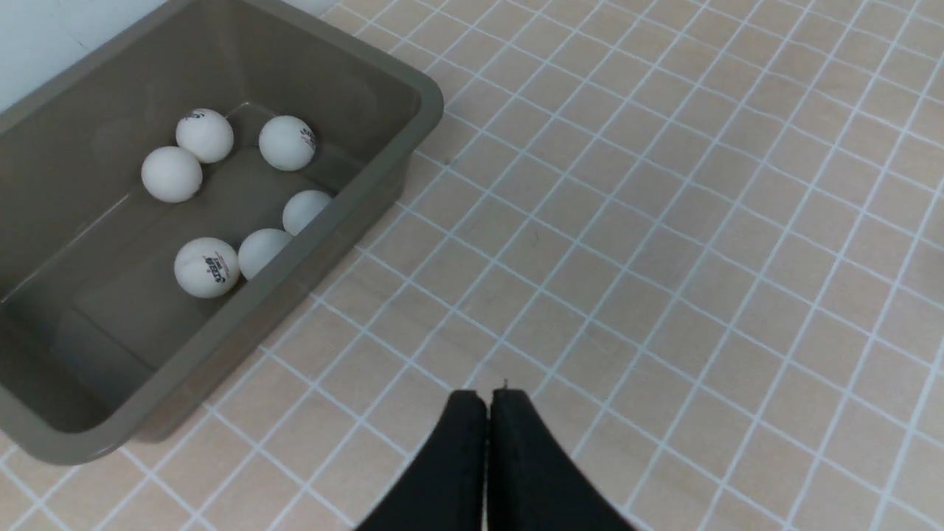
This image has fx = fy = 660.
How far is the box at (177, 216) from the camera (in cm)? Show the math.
Real size ≈ 21.8 cm
Edges: (44, 84), (283, 320)
Apparent size = √((283 - 44)² + (320 - 84)²) = 336 px
Depth = focal length · real size / apparent size = 660 · 21.8 / 336 = 42.8 cm
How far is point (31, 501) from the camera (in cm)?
37.7
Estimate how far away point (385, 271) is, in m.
0.47
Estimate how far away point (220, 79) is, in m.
0.52
